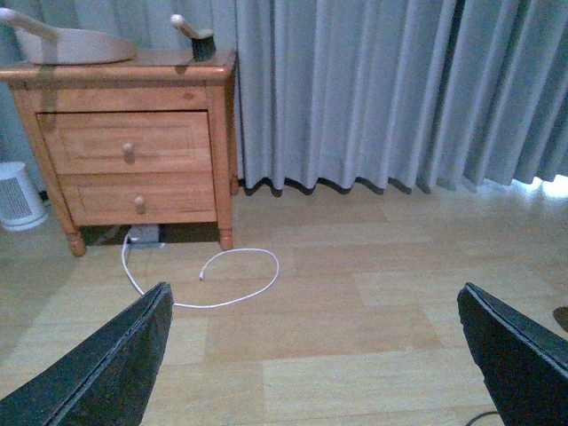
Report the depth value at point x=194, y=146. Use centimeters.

86.9 cm.

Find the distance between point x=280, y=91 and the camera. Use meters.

1.109 m.

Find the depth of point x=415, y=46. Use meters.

1.052 m.

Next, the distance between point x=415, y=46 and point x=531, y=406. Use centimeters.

117.4 cm.

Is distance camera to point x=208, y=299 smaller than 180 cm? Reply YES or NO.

YES.

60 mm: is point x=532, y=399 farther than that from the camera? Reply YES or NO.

YES.

